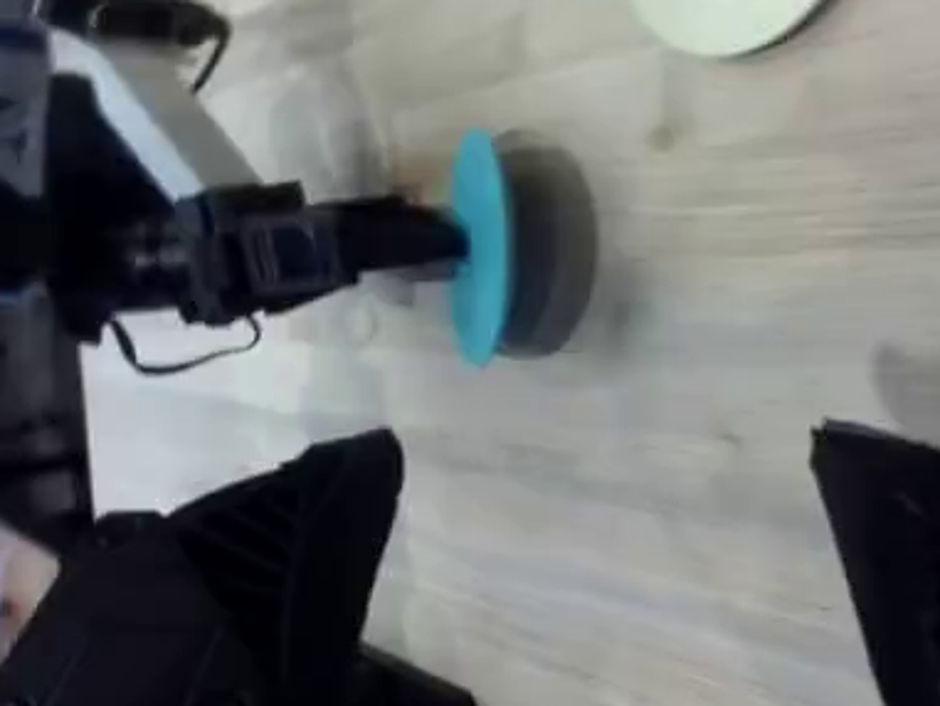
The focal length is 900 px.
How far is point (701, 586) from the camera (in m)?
0.392
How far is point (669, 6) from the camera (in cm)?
36.9
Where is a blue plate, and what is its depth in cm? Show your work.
Location: (482, 203)
Opposite edges: (482, 132), (482, 364)
Span in pixels = 364 - 132 = 232 px
True span ≈ 10.9 cm
Depth = focal length × true span / span in pixels = 900 × 10.9 / 232 = 42.3 cm
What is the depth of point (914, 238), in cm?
31.2
